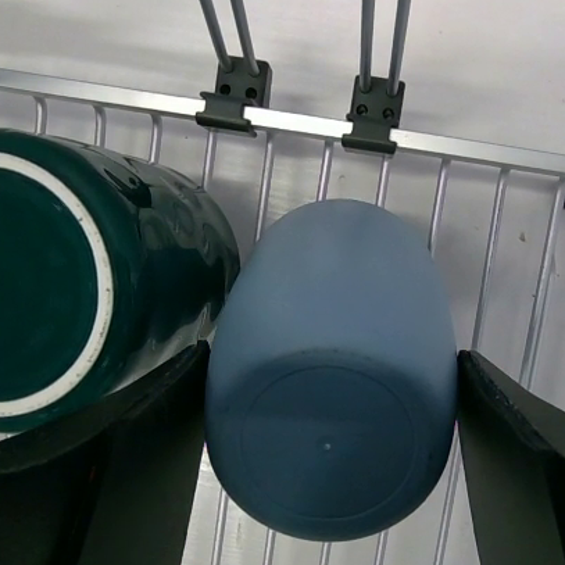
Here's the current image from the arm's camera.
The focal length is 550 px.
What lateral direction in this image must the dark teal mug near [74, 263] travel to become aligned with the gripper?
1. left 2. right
2
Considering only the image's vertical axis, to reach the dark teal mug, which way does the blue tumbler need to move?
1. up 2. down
1
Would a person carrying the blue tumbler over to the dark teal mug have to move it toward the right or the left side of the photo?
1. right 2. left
2
